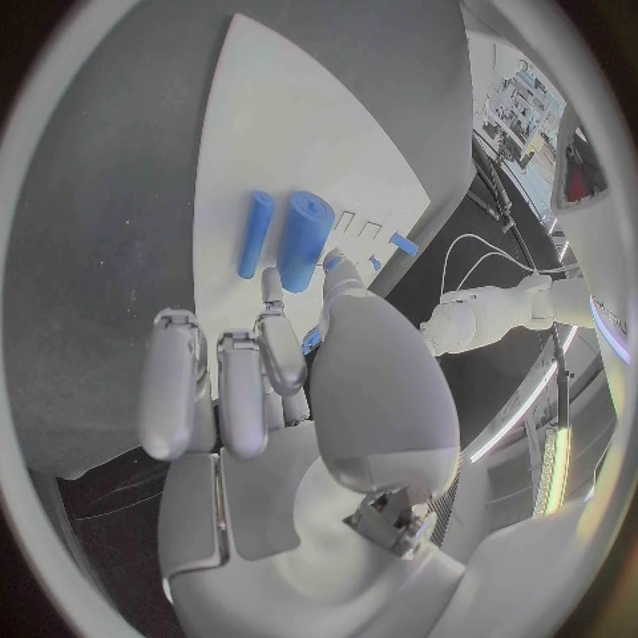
- Relative to the camera, is the point at (423, 184) nearer than the thin cylinder at (255, 235)? (yes/no)
- no
- Assess if the point at (402, 301) is at a larger distance from the camera than the point at (328, 169). (yes/no)
- yes
- Out of the point at (340, 238) and the point at (251, 245), which one is the farther away?
- the point at (340, 238)
- Give me the range from the camera to the thick cylinder at (307, 239).
- 4.4 inches
- Tell me the distance from the viewpoint to the point at (289, 202).
- 4.2 inches
- Not the pixel distance, the real one: how far is the thick cylinder at (307, 239) from the thin cylinder at (255, 235)?
- 1.3 inches
- Report the point-to-point distance between the point at (402, 301) and the point at (278, 174).
- 32.0 inches
- Check whether the distance from the camera to the point at (278, 174) exceeds 3 inches. (yes/no)
- yes
